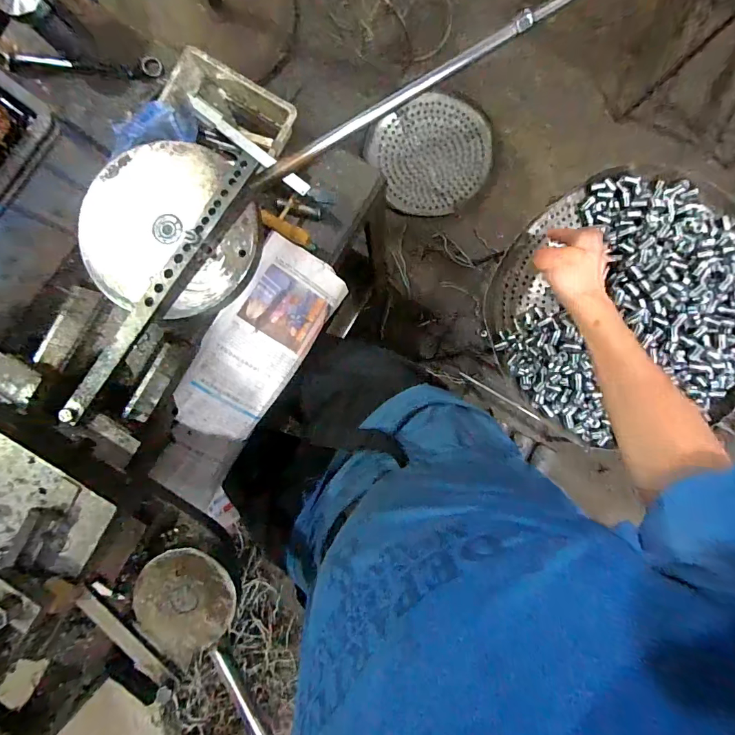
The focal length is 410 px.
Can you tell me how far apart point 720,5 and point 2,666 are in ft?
6.86

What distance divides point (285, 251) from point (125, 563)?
40.4 cm

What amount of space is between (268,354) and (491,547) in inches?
15.25

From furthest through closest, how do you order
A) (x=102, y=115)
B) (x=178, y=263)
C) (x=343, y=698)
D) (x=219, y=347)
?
(x=102, y=115), (x=219, y=347), (x=178, y=263), (x=343, y=698)

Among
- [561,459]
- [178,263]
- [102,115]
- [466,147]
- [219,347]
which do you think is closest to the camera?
[178,263]

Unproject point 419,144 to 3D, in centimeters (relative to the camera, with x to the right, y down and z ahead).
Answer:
(16.5, -70.7, 130.5)

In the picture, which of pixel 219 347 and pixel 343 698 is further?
pixel 219 347

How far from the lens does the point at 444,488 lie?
40.2 cm

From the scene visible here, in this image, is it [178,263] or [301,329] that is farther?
[301,329]

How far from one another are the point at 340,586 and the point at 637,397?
32.8cm

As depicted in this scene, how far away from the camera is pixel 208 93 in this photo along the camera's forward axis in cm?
56.7

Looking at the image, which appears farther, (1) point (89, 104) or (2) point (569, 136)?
(2) point (569, 136)

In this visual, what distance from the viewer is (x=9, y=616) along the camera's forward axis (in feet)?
1.11

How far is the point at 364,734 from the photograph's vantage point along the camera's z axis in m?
0.23

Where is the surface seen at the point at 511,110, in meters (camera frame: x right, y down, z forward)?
(0.445, -0.794, 1.269)

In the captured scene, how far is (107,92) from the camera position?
0.60 metres

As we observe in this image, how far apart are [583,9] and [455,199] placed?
2.327 ft

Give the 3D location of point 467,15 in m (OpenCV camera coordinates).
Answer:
(0.316, -1.110, 1.297)

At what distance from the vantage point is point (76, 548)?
383 mm

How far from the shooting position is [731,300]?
553 mm

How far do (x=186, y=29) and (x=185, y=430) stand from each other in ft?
4.29

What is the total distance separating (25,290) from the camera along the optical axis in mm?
580

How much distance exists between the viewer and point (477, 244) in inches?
50.75
